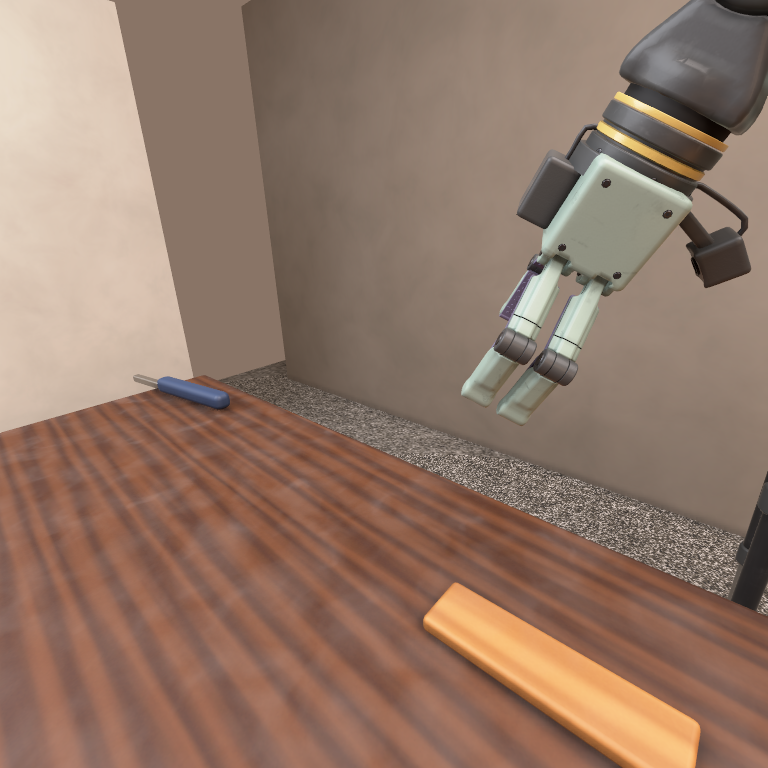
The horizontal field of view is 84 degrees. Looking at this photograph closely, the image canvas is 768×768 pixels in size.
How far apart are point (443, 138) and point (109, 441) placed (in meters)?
1.735

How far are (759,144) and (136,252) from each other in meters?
1.913

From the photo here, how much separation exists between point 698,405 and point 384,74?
6.051ft

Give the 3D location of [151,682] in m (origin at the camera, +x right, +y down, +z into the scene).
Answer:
(-0.153, 0.196, 0.278)

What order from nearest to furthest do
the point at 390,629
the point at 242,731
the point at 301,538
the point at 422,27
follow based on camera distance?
the point at 242,731, the point at 390,629, the point at 301,538, the point at 422,27

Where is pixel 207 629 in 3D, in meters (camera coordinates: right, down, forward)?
(-0.131, 0.182, 0.313)

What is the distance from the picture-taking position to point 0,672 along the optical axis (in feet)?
0.946

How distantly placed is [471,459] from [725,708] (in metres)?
1.756

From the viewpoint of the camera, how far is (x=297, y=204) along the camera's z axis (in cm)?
250.4

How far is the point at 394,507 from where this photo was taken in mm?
439

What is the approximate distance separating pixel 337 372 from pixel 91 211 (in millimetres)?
1583

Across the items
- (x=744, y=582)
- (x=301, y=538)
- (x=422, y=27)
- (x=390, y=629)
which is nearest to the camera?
(x=390, y=629)

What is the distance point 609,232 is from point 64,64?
5.448 ft

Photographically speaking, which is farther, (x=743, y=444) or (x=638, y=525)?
(x=638, y=525)

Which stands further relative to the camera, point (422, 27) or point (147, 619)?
point (422, 27)

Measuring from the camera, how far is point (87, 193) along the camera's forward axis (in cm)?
131.7

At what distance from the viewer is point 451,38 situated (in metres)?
1.632

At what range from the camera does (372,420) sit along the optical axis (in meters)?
2.417

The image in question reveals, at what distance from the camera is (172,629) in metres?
0.315

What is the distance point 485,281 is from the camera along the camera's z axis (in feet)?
6.006

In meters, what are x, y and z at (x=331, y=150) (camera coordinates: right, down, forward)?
(-0.274, -1.218, 2.205)

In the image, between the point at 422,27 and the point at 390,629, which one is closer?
the point at 390,629

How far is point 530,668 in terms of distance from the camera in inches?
10.42
